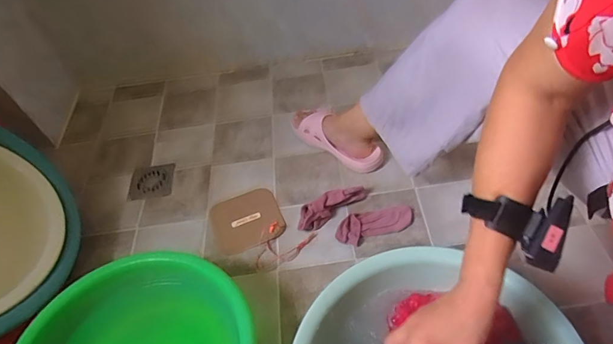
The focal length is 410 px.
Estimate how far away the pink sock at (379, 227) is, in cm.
81.2
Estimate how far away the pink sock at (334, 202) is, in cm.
84.3
